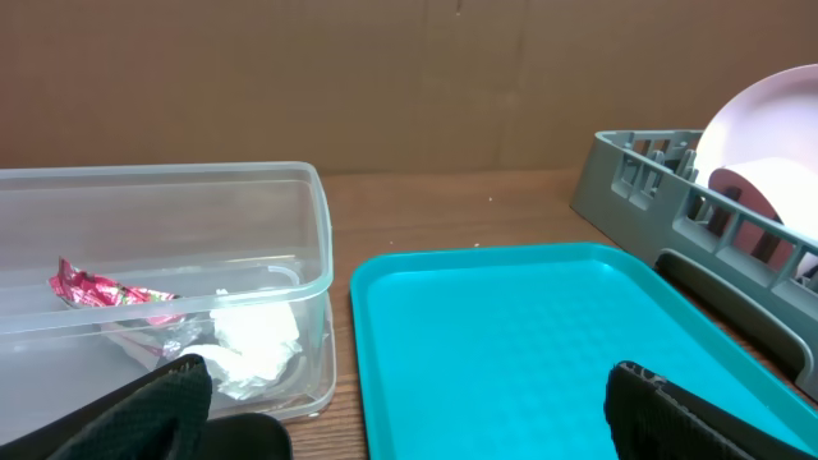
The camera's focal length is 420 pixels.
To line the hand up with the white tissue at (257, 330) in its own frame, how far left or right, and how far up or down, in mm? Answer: It's 83 millimeters to the left and 77 millimeters down.
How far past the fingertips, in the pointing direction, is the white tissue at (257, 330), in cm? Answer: Something like 10.9 centimeters.
